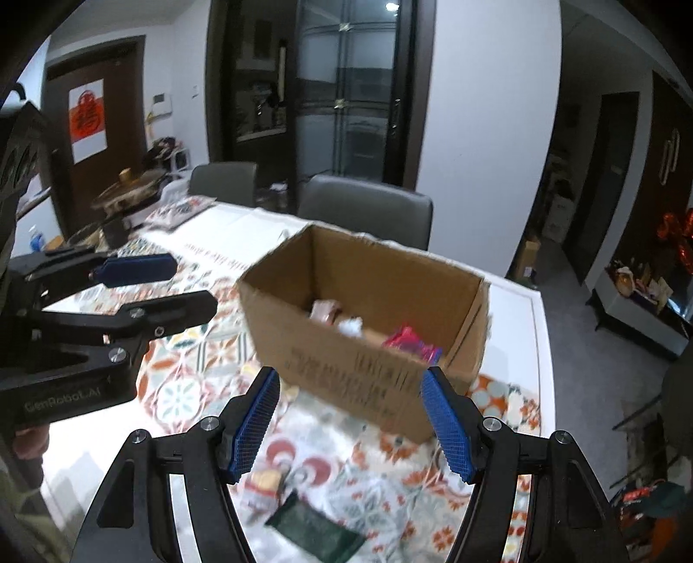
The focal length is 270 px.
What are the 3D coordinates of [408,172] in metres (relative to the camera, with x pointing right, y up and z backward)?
(0.293, 0.637, -1.224)

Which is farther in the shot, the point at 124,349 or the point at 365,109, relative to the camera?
the point at 365,109

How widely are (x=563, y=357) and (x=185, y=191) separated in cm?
214.1

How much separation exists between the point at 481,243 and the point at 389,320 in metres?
1.142

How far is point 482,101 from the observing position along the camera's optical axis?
843 millimetres

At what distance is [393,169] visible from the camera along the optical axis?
1.319 metres

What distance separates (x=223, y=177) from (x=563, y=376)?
2015 millimetres

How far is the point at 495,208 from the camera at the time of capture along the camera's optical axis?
1.126m

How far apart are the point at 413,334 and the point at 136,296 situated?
21.86 inches

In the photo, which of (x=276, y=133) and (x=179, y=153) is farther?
(x=276, y=133)

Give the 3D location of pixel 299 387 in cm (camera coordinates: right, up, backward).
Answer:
(-6.5, -11.2, -32.1)

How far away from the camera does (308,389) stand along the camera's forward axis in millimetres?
312

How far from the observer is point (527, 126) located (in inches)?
31.95

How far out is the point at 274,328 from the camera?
0.253m

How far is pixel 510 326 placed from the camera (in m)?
0.437

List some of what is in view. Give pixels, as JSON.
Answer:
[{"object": "dark green packet", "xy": [316, 531]}]

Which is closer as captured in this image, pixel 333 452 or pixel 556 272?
pixel 333 452

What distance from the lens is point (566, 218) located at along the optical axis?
2.396 m
